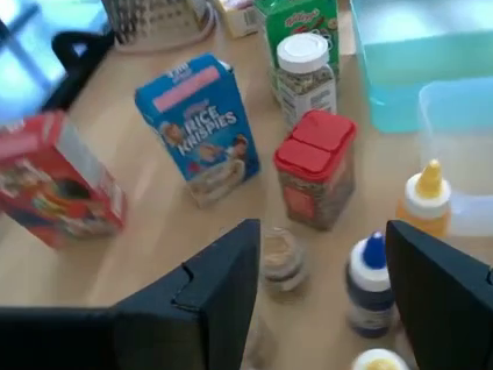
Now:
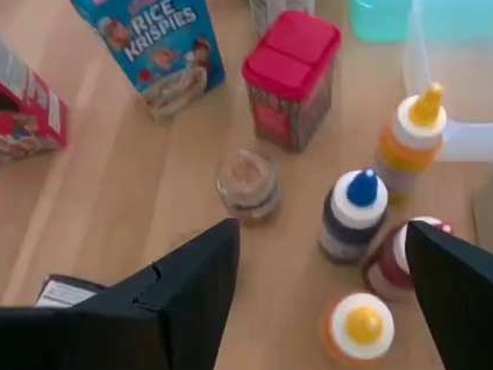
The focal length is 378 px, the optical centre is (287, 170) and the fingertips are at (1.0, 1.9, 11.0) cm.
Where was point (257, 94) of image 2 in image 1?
[286, 180]
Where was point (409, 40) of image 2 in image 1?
[421, 129]
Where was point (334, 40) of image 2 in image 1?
[350, 131]
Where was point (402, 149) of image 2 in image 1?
[414, 219]
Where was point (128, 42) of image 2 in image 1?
[181, 140]
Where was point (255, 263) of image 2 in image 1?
[286, 337]
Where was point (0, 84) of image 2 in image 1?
[81, 177]
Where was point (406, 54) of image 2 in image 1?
[419, 140]
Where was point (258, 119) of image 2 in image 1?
[288, 201]
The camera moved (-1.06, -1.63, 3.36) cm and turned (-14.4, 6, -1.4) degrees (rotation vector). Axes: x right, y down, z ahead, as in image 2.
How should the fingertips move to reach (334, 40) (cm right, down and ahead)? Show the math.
In image 1: (350, 131)
Lens distortion: small
With the camera's turn undone = (350, 131) rotated by (14.4, -6, 1.4) degrees = (314, 33)
Disparity in x = 314 - 334 = -20 px
Pixels from centre = 314 - 287 = 27 px
Depth = (focal length * move right - pixels from centre * move ahead) / disparity = (378 * (-1.06) - 27 * 3.36) / (-20) = (-400.68 - 90.72) / (-20) = -491.4 / (-20) = 24.6 cm
Right of the camera = (x - centre x) * depth / focal length = (334 - 287) * 24.6 / 378 = 3.1 cm
Down from the camera = (y - centre y) * depth / focal length = (40 - 170) * 24.6 / 378 = -8.5 cm
Offset = (right, down, depth) - fingertips = (3.1, -8.5, 24.6) - (1.0, 1.9, 11.0) = (2.1, -10.4, 13.6) cm
Is that point where the fingertips would close? no
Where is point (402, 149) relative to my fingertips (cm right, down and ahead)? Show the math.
In image 1: (414, 219)
Lens distortion: small
With the camera's turn undone = (414, 219) rotated by (14.4, -6, 1.4) degrees = (371, 126)
Disparity in x = 371 - 402 = -31 px
Pixels from centre = 371 - 287 = 84 px
Depth = (focal length * move right - pixels from centre * move ahead) / disparity = (378 * (-1.06) - 84 * 3.36) / (-31) = (-400.68 - 282.24) / (-31) = -682.92 / (-31) = 22.0 cm
Right of the camera = (x - centre x) * depth / focal length = (402 - 287) * 22.0 / 378 = 6.7 cm
Down from the camera = (y - centre y) * depth / focal length = (149 - 170) * 22.0 / 378 = -1.2 cm
Offset = (right, down, depth) - fingertips = (6.7, -1.2, 22.0) - (1.0, 1.9, 11.0) = (5.7, -3.1, 11.0) cm
Is that point where the fingertips would close? no
